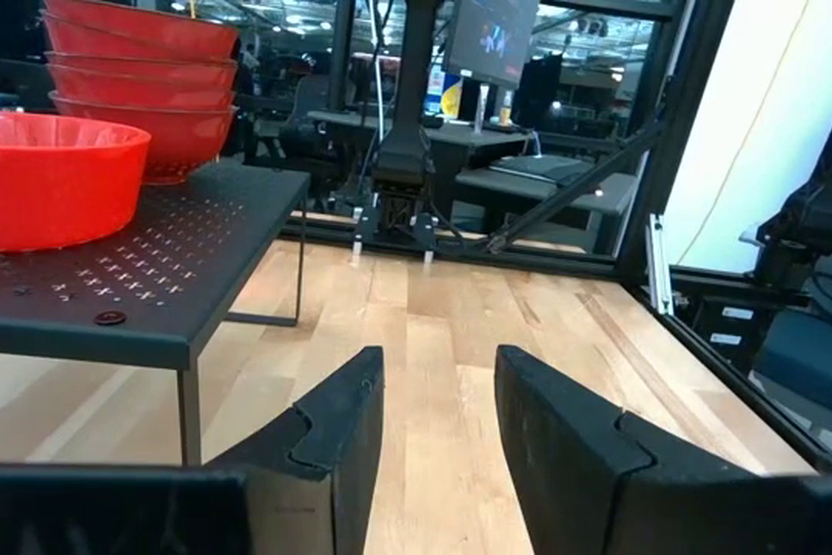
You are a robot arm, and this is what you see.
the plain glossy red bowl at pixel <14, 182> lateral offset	15 centimeters to the left
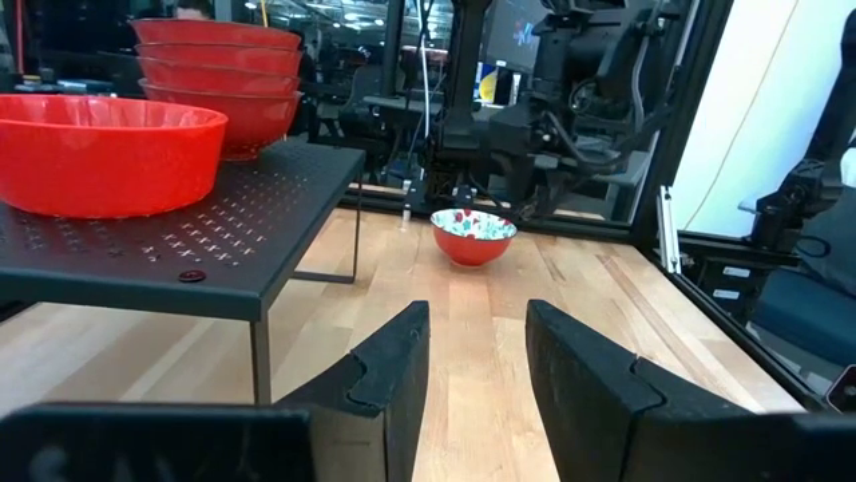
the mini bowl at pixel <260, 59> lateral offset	14 centimeters to the left
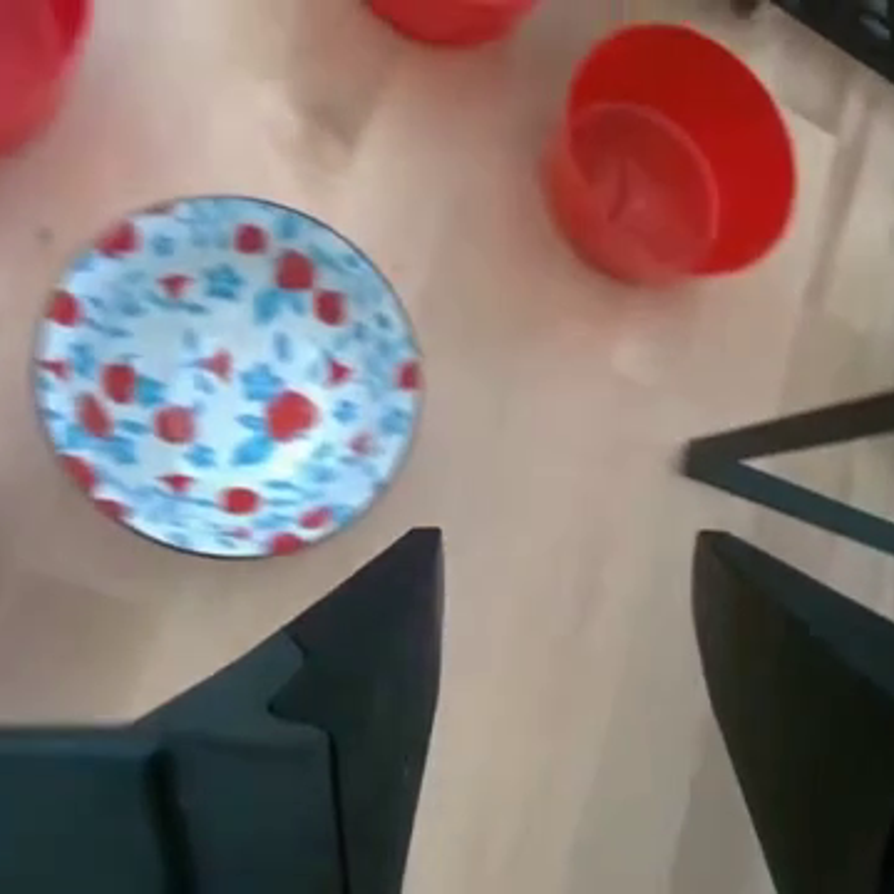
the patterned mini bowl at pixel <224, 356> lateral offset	11 centimeters to the left
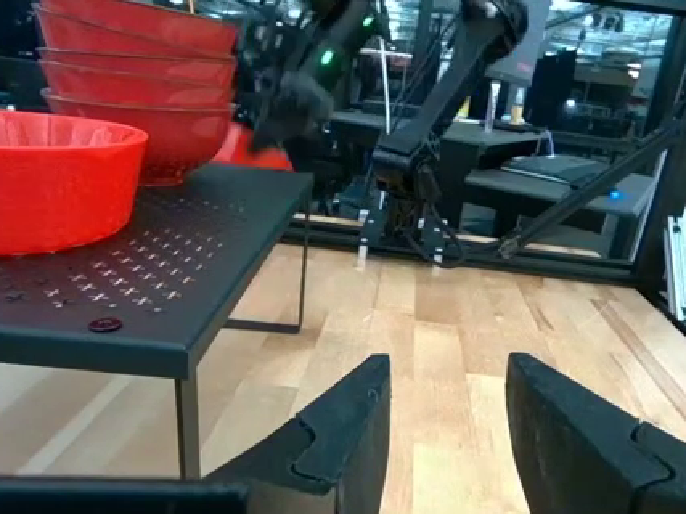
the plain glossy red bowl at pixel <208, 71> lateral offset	13 centimeters to the left
